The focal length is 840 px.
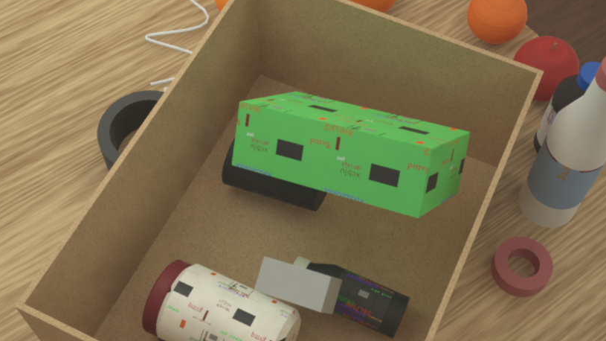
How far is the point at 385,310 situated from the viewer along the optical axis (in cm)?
78.2

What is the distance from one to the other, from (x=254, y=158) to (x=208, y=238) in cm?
15.4

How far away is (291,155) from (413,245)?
0.205 m

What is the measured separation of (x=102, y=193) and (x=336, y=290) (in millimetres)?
224

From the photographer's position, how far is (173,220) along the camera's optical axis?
34.40 inches

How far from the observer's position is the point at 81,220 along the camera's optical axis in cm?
68.5

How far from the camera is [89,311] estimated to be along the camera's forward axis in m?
0.774

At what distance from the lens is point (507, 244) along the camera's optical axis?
0.847m

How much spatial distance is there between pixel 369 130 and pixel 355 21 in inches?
6.64

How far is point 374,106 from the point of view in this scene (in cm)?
92.3

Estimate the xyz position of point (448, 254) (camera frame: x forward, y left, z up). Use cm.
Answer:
(85.8, -14.9, -8.5)

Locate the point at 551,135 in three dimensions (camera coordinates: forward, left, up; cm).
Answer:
(78.2, -23.1, 3.3)

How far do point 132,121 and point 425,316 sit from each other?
0.377 m

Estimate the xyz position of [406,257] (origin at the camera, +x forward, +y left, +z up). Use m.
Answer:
(0.855, -0.105, -0.089)

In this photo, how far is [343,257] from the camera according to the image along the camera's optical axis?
0.855 meters

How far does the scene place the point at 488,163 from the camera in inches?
35.97

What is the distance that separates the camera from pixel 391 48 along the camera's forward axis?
2.733ft

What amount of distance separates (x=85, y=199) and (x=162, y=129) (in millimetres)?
172
